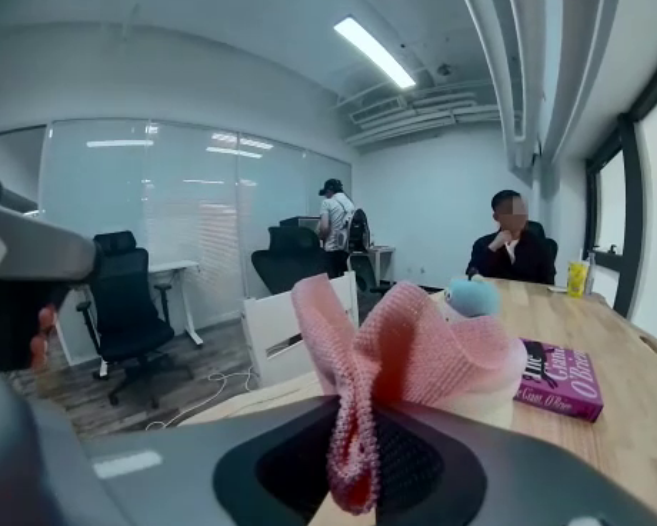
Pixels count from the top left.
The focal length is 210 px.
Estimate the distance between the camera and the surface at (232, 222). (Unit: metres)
2.62 m.
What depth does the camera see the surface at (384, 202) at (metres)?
3.79 m.
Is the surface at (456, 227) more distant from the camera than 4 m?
No.
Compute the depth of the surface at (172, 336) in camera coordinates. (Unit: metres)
1.25 m.
